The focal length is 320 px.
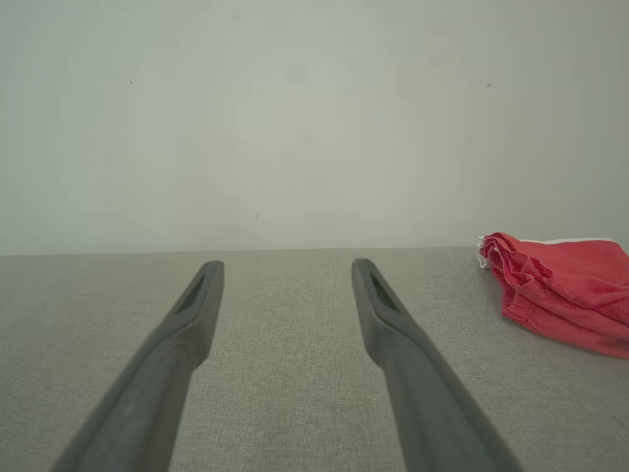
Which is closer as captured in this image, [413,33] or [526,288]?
[526,288]

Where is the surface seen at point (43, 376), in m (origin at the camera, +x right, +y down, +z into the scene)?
(-0.225, 0.116, 0.243)

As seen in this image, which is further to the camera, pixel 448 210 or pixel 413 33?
pixel 448 210

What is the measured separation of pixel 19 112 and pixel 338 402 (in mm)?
746

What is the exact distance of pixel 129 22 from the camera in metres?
0.51

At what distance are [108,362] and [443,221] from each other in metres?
0.54

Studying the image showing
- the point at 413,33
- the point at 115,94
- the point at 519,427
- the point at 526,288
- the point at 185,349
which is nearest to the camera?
the point at 185,349

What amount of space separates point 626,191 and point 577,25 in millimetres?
274

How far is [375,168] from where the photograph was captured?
562mm

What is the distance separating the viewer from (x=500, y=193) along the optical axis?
1.842 ft

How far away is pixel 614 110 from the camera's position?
0.51 m

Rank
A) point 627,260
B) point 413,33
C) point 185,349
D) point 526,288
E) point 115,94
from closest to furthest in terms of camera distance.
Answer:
point 185,349, point 526,288, point 627,260, point 413,33, point 115,94

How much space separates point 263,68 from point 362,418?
1.670 feet

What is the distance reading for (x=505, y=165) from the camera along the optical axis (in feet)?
1.79

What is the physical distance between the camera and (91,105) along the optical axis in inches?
21.83

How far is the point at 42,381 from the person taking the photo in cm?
23.8

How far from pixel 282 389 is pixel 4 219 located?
0.78 m

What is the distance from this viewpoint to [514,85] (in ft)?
1.67

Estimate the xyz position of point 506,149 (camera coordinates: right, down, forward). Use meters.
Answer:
(0.307, -0.138, 0.538)

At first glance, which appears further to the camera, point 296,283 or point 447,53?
point 447,53

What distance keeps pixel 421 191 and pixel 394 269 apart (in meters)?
0.23

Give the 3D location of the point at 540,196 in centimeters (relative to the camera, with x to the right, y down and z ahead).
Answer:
(37.8, -6.6, 55.8)

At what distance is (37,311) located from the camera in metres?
0.33
